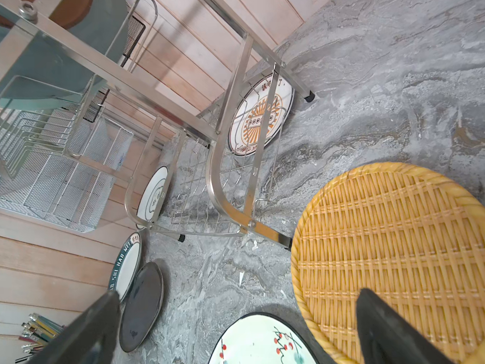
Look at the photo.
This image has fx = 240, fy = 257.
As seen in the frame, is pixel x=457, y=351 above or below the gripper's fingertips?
Below
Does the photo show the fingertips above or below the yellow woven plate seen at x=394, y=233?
Below
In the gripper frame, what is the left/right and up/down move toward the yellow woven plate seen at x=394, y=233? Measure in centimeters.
15.1 centimetres right, 6.9 centimetres down
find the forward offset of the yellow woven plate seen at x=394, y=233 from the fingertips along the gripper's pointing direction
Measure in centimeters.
About 11.3 centimetres
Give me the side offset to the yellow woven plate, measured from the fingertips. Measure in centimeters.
15.1 centimetres right
